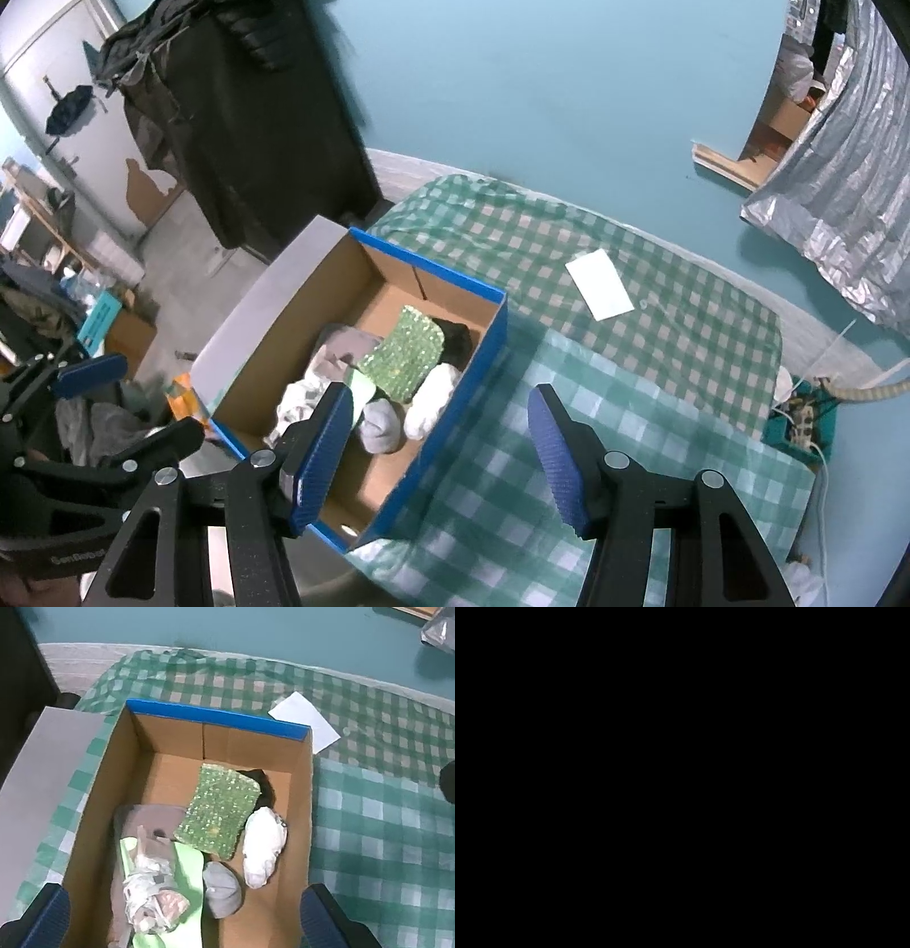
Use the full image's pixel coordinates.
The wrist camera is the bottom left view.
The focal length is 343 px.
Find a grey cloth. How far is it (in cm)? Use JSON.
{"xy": [152, 817], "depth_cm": 42.8}
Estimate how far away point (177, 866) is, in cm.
38.3
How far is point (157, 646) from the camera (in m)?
1.01
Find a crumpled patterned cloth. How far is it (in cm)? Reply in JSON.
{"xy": [150, 892], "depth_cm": 31.8}
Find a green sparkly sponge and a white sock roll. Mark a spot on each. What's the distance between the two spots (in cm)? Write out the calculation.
Green sparkly sponge: at (217, 811), depth ≈ 41.5 cm
White sock roll: at (262, 844), depth ≈ 38.9 cm
Difference across the image ≈ 6.4 cm
Depth difference = 41.5 − 38.9 = 2.6 cm
Total distance = √(difference across the image² + depth difference²) = √(6.4² + 2.6²) = 6.9 cm
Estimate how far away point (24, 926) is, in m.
0.09
